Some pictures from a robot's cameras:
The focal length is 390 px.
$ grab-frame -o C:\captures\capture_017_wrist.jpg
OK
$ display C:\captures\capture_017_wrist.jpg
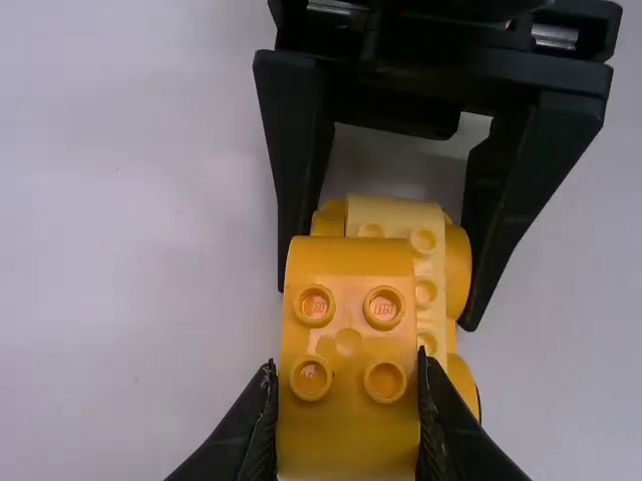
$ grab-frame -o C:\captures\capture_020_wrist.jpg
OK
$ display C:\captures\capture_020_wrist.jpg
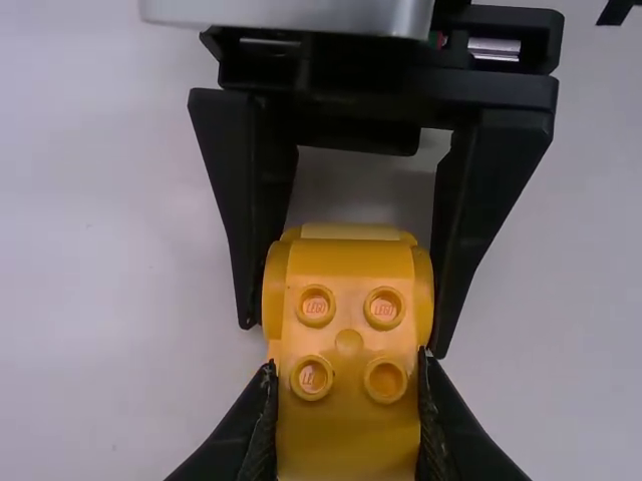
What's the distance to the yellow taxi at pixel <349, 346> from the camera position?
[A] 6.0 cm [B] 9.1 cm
B

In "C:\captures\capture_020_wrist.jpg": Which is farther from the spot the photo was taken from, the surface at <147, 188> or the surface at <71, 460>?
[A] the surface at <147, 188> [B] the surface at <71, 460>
A

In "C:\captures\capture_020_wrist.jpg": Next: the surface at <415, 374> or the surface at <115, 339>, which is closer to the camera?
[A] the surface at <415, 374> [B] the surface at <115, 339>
A

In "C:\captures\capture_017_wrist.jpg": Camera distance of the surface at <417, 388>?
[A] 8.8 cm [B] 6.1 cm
A

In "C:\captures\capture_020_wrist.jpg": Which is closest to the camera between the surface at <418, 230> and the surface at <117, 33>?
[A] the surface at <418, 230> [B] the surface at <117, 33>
A

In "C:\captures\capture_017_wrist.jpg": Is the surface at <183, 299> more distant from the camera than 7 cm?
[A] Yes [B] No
A

